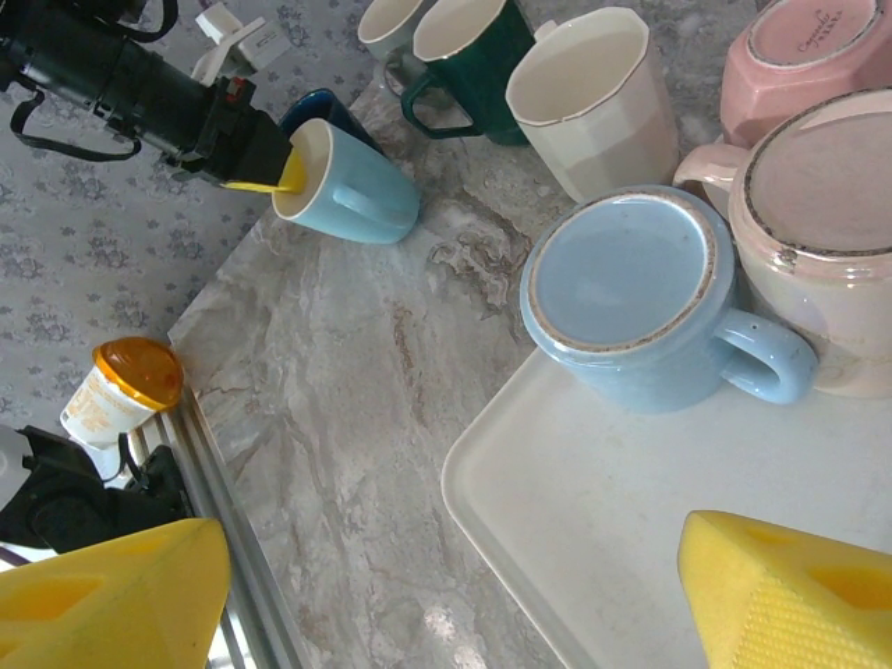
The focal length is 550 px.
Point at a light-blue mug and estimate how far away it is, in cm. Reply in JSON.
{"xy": [630, 286], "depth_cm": 25.4}
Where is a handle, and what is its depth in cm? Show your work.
Pixel: (772, 365)
Edge pixels: (717, 335), (811, 382)
Size in the image = sqrt((811 - 717)^2 + (382 - 335)^2) = 105 px
Physical size: about 4.5 cm
Depth = focal length * physical size / size in the image = 550 * 4.5 / 105 = 23.6 cm
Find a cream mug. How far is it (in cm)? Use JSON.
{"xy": [810, 205], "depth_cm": 19.1}
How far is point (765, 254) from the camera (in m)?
0.20
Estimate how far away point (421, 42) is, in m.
0.41
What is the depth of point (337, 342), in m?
0.49
